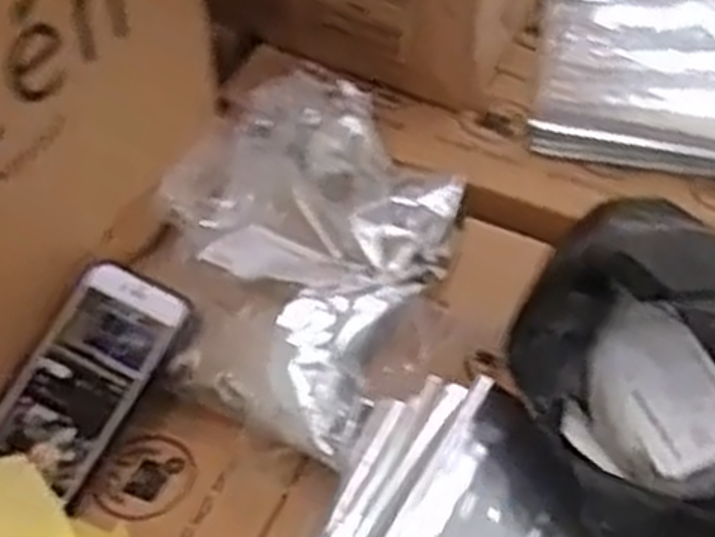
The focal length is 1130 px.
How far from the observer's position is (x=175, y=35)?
2.114 feet

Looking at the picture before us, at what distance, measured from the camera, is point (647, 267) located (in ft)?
1.707

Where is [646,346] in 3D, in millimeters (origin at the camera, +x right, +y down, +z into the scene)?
(148, 40, 565)

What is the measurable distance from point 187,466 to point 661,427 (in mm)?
257

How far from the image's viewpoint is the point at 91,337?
62.5 cm

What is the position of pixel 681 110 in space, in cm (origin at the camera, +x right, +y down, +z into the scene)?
(22.9, -11.2, 78.7)

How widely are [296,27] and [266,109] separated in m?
0.102

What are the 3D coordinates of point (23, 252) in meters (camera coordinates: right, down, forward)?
(-0.169, -0.007, 0.602)

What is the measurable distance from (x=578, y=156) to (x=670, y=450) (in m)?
0.296

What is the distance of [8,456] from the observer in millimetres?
604

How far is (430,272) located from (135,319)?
167 millimetres

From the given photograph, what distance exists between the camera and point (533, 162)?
2.546 ft

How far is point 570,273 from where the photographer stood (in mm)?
539

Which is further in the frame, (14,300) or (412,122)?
(412,122)

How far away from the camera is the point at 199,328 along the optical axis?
61.8 cm

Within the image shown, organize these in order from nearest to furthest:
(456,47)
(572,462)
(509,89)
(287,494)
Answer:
(572,462) < (287,494) < (456,47) < (509,89)

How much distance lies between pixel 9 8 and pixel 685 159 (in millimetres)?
449

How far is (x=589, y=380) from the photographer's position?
0.561 metres

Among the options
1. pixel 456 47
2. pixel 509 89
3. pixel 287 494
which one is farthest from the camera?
pixel 509 89

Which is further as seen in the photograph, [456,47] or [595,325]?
[456,47]

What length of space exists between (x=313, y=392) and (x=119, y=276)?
0.123 metres

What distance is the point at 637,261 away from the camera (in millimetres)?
524

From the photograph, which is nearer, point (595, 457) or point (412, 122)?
point (595, 457)
